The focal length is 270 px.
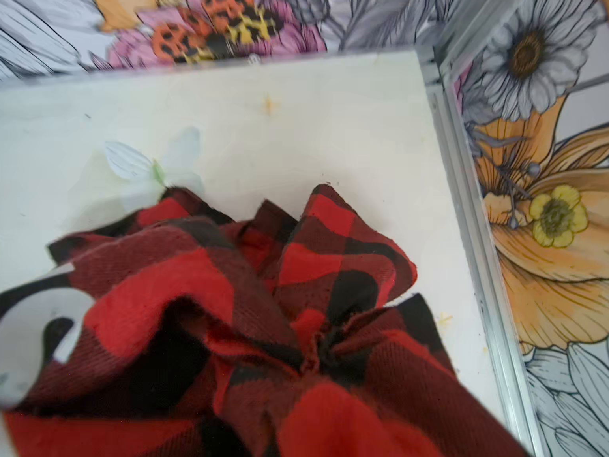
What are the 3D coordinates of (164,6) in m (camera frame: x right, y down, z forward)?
(-0.142, -0.210, 0.276)

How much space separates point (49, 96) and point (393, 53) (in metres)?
0.411

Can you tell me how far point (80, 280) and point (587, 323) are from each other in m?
0.406

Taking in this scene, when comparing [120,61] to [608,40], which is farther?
[120,61]

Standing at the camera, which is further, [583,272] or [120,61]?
[120,61]

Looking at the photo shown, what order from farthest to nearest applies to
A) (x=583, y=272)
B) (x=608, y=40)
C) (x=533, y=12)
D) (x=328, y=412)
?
(x=533, y=12) > (x=583, y=272) > (x=608, y=40) > (x=328, y=412)

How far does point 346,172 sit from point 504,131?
8.14 inches

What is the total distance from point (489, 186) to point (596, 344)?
194 millimetres

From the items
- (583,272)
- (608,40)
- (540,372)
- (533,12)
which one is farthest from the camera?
(540,372)

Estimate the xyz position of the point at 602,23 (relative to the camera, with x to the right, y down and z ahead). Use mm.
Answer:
(253, -163, 239)

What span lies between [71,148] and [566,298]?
1.822 feet

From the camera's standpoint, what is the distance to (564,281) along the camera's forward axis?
28.5cm

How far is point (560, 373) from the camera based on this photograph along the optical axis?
297mm

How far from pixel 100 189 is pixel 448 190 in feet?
1.295

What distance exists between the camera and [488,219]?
375mm

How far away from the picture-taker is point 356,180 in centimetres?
31.6

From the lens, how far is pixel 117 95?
306 millimetres

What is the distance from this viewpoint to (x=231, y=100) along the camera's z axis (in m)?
0.319

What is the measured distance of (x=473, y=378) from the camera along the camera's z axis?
0.935 feet

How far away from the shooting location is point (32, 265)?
0.263 meters

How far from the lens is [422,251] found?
1.007ft

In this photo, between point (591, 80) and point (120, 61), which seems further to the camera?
point (120, 61)

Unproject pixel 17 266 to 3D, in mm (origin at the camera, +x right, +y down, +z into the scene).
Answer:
(-290, 35, 261)
